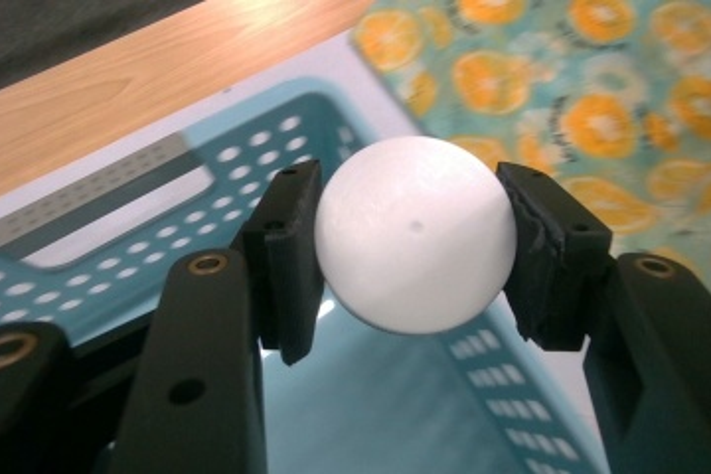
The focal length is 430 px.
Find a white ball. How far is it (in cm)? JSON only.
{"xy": [415, 224], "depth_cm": 8.2}
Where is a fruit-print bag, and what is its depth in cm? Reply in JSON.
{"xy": [627, 93], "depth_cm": 28.1}
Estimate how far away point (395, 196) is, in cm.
8.5
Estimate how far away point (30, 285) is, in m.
0.18
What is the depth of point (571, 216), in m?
0.08
